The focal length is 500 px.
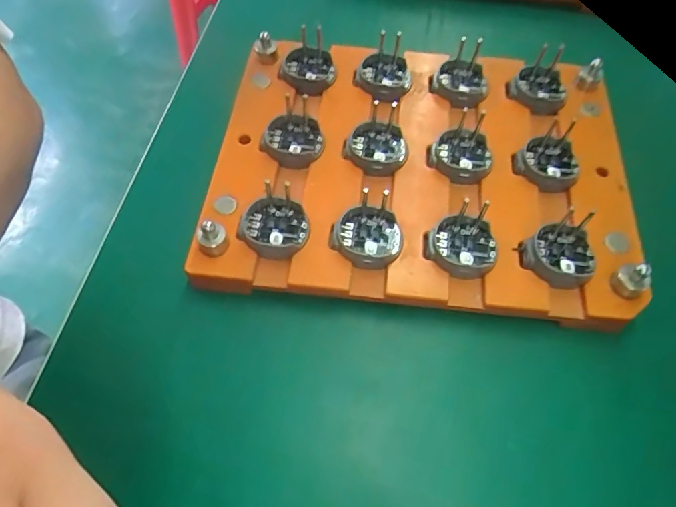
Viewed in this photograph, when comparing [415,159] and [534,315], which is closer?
[534,315]

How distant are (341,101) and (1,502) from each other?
0.213 meters

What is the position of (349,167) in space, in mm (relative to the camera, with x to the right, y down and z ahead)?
(5, -40, 234)

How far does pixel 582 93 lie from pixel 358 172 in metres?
0.127

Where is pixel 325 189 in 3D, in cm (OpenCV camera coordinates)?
(-0.6, -3.1, 24.2)

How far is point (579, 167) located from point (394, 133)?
87mm

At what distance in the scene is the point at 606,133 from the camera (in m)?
0.238

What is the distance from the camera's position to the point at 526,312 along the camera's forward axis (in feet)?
0.655

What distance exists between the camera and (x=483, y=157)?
0.231 metres

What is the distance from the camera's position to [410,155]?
23.4 cm

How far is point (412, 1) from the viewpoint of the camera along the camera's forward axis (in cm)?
32.6

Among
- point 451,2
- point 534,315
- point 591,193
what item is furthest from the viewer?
point 451,2

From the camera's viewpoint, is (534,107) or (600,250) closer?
(600,250)

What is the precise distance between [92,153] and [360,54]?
42.61 inches

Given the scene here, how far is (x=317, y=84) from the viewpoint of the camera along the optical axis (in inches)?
10.19

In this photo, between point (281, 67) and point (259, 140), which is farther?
point (281, 67)

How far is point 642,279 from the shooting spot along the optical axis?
19.3cm

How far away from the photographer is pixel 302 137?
0.783 feet

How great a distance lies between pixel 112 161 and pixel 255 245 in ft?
3.443

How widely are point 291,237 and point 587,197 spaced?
0.134m

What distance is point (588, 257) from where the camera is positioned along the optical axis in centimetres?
20.6

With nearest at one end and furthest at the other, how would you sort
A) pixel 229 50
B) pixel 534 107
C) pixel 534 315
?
pixel 534 315 → pixel 534 107 → pixel 229 50

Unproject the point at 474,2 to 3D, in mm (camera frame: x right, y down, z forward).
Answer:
(87, -160, 318)
